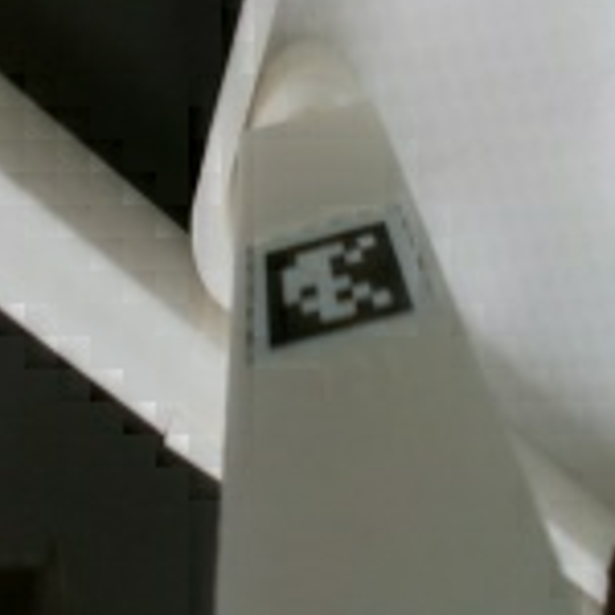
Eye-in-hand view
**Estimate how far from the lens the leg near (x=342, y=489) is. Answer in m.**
0.070 meters

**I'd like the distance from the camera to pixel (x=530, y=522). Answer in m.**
0.063 meters

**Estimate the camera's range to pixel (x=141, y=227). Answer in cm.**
18.0 centimeters

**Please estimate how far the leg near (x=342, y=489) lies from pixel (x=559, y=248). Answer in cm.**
14.6 centimeters

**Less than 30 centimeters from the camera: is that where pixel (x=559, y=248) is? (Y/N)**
Y

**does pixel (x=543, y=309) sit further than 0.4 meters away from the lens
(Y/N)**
N

